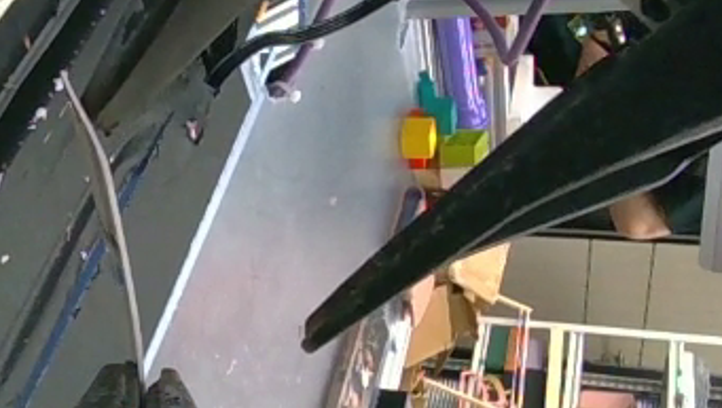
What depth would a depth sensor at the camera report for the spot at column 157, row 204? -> 36.6 cm.
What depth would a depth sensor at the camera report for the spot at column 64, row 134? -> 30.1 cm.
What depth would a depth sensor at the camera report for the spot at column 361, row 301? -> 14.2 cm.
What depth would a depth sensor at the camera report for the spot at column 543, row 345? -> 473.1 cm.
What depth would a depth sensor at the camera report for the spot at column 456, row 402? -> 433.6 cm.
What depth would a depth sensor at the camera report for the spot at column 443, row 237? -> 13.5 cm.
